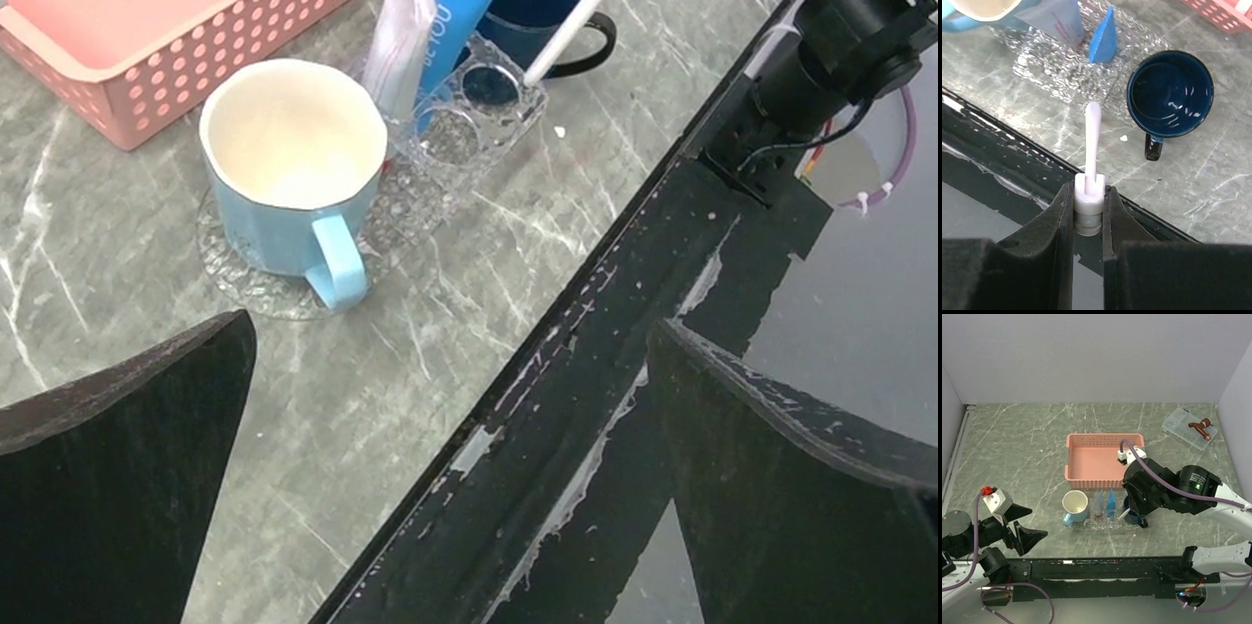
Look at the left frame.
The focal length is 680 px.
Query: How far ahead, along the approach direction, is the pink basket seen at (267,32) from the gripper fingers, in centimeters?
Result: About 30.0 centimeters, forward only.
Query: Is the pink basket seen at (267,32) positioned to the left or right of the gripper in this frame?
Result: Easy: left.
